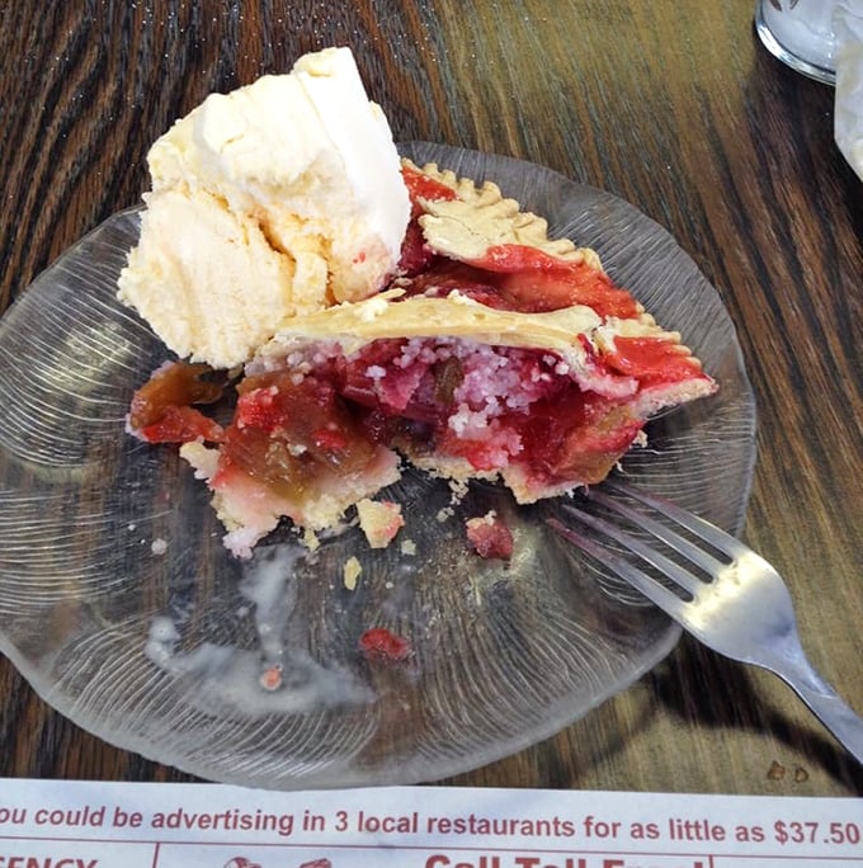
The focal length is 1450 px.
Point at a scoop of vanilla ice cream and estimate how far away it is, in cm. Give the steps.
Position in the image: (268, 211)
Edges: (159, 335), (367, 97)
Size in the image = √((367 − 159)² + (335 − 97)²) = 316 px
Actual size ≈ 7.7 cm
Depth = focal length × actual size ÷ size in the image = 1450 × 7.7 ÷ 316 = 35.3 cm
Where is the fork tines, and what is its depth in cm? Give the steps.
Position in the image: (647, 548)
Edges: (561, 505), (716, 571)
Size in the image = √((716 − 561)² + (571 − 505)²) = 168 px
Actual size ≈ 4.0 cm
Depth = focal length × actual size ÷ size in the image = 1450 × 4.0 ÷ 168 = 34.5 cm
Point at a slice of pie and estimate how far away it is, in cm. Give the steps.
Position in the image: (434, 374)
Edges: (140, 435), (647, 314)
Size in the image = √((647 − 140)² + (435 − 314)²) = 521 px
Actual size ≈ 13.1 cm
Depth = focal length × actual size ÷ size in the image = 1450 × 13.1 ÷ 521 = 36.5 cm
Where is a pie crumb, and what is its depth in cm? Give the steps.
Position in the image: (380, 520)
Edges: (368, 498), (390, 542)
Size in the image = √((390 − 368)² + (542 − 498)²) = 49 px
Actual size ≈ 1.2 cm
Depth = focal length × actual size ÷ size in the image = 1450 × 1.2 ÷ 49 = 35.5 cm
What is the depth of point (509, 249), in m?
0.367
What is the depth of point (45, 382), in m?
0.377
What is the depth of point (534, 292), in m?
0.367
